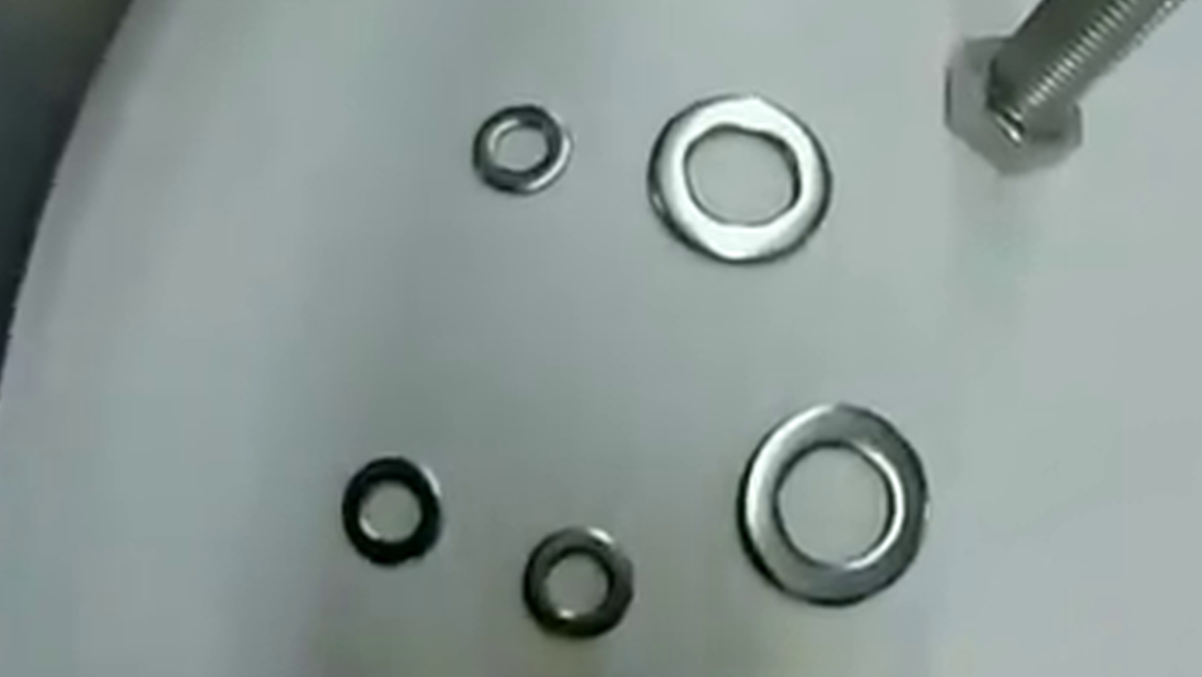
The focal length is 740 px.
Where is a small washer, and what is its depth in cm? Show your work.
Pixel: (564, 620)
Endpoints: (523, 583), (630, 583)
Size in pixels = 630 - 523 = 107 px
Physical size ≈ 1.9 cm
Distance from the camera = focal length · physical size / size in pixels = 740 · 1.9 / 107 = 13.1 cm
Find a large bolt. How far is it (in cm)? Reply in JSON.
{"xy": [1017, 84], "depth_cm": 12.2}
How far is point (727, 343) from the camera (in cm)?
13.3
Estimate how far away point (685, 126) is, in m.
0.14
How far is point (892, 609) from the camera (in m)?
0.13
